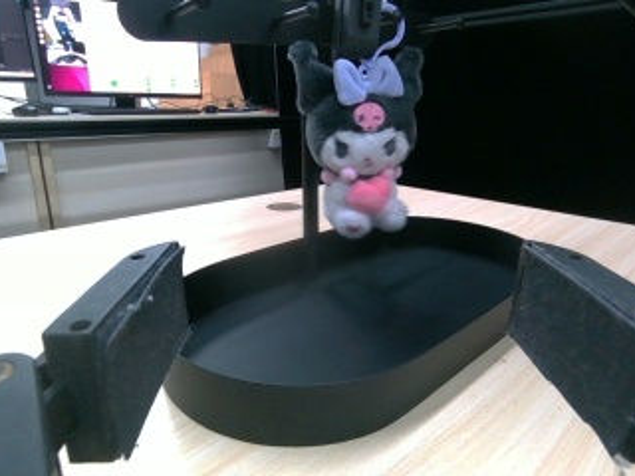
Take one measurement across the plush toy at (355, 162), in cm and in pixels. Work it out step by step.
Actual size ≈ 11.1 cm
Opposite edges: (355, 66), (355, 237)
Apparent size = 237 - 66 = 171 px
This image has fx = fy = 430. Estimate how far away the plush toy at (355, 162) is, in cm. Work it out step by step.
Distance from the camera = focal length × actual size / apparent size = 430 × 11.1 / 171 = 27.9 cm
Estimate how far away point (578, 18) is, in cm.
80.9
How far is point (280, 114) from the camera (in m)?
1.563
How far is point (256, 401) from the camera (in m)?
0.173
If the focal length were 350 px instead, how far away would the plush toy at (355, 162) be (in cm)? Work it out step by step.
Distance from the camera = focal length × actual size / apparent size = 350 × 11.1 / 171 = 22.7 cm
